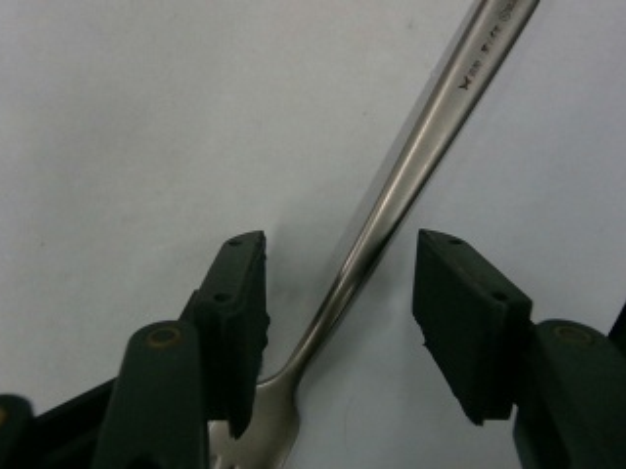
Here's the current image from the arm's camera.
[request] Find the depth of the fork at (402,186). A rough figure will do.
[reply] 12 centimetres.
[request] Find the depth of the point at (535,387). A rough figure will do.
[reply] 6 centimetres.
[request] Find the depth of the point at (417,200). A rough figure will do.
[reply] 12 centimetres.
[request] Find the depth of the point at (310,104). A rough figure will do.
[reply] 11 centimetres.
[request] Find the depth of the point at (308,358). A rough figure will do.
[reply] 12 centimetres.
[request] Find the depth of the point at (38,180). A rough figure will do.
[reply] 11 centimetres.
